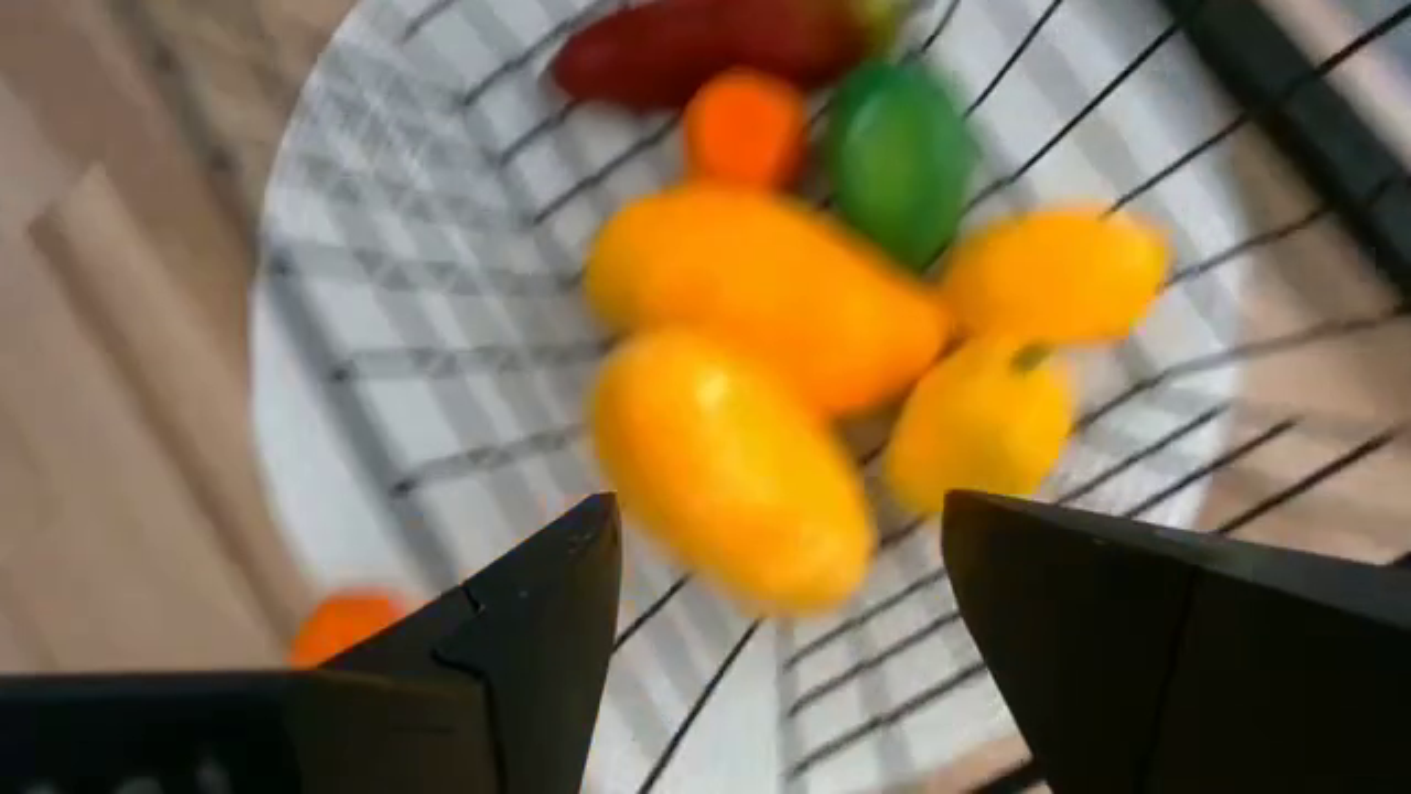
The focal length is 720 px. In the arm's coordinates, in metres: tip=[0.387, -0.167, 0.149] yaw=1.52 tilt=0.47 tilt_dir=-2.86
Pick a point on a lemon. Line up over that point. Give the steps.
Lemon: at (984, 420)
Where the gripper would land: (809, 494)
Error right in the image ≈ 0.047 m
Error up in the image ≈ 0.019 m
Image right, in the arm's axes = (cos(yaw), sin(yaw)) = (cos(1.52), sin(1.52)) = (0.051, 0.999)
Image up, in the arm's axes = (-sin(yaw), cos(yaw)) = (-0.999, 0.051)
Move = error right × image right + error up × image up = 0.047 × (0.051, 0.999) + 0.019 × (-0.999, 0.051) = (-0.017, 0.048) m
Goal = tip + move = (0.387, -0.167) + (-0.017, 0.048) = (0.370, -0.119) m
Distance to move = √((-0.017)² + 0.048²) = 0.051 m
Lined up before moving (within 0.02 m)? 0.051 ≥ 0.02, so no
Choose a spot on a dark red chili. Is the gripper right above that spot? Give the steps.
Dark red chili: at (706, 45)
Where the gripper would land: (809, 494)
Error right in the image ≈ -0.035 m
Error up in the image ≈ 0.147 m
Image right, in the arm's axes = (cos(yaw), sin(yaw)) = (cos(1.52), sin(1.52)) = (0.051, 0.999)
Image up, in the arm's axes = (-sin(yaw), cos(yaw)) = (-0.999, 0.051)
Move = error right × image right + error up × image up = -0.035 × (0.051, 0.999) + 0.147 × (-0.999, 0.051) = (-0.149, -0.027) m
Goal = tip + move = (0.387, -0.167) + (-0.149, -0.027) = (0.238, -0.194) m
Distance to move = √((-0.149)² + (-0.027)²) = 0.151 m
Lined up (within 0.02 m)? 0.151 ≥ 0.02, so no
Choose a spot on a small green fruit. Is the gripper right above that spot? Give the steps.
Small green fruit: at (902, 153)
Where the gripper would land: (809, 494)
Error right in the image ≈ 0.028 m
Error up in the image ≈ 0.100 m
Image right, in the arm's axes = (cos(yaw), sin(yaw)) = (cos(1.52), sin(1.52)) = (0.051, 0.999)
Image up, in the arm's axes = (-sin(yaw), cos(yaw)) = (-0.999, 0.051)
Move = error right × image right + error up × image up = 0.028 × (0.051, 0.999) + 0.100 × (-0.999, 0.051) = (-0.098, 0.033) m
Goal = tip + move = (0.387, -0.167) + (-0.098, 0.033) = (0.289, -0.134) m
Distance to move = √((-0.098)² + 0.033²) = 0.103 m
Lined up (within 0.02 m)? 0.103 ≥ 0.02, so no
